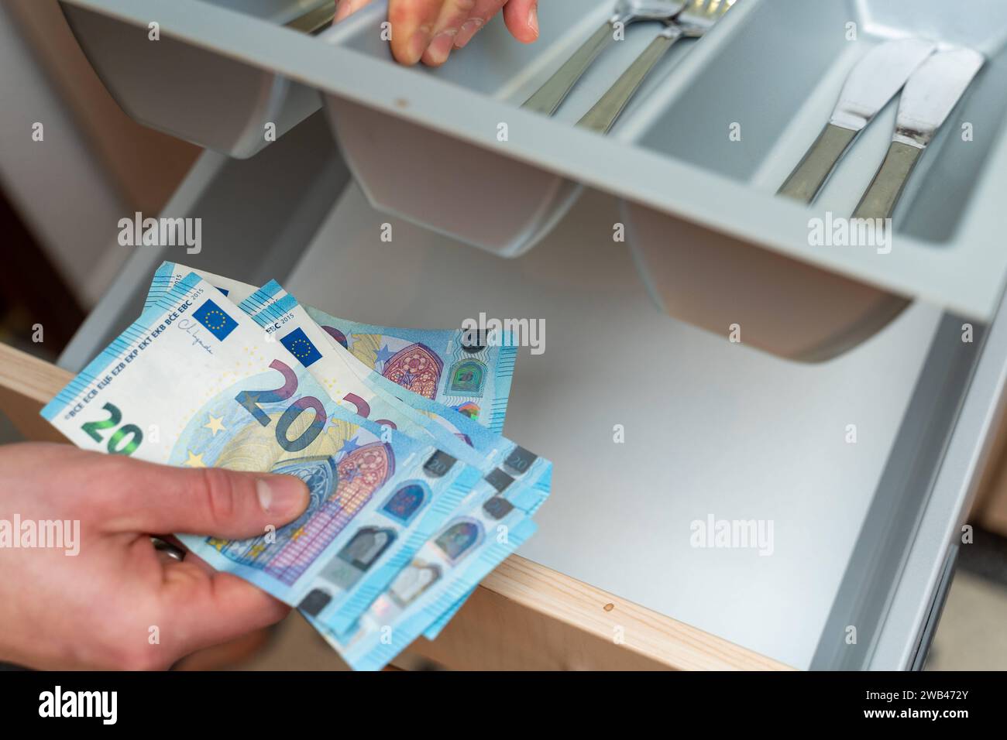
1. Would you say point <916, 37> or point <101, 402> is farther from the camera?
point <916, 37>
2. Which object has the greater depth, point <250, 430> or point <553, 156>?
point <250, 430>
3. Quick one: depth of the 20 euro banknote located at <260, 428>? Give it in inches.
19.4 inches
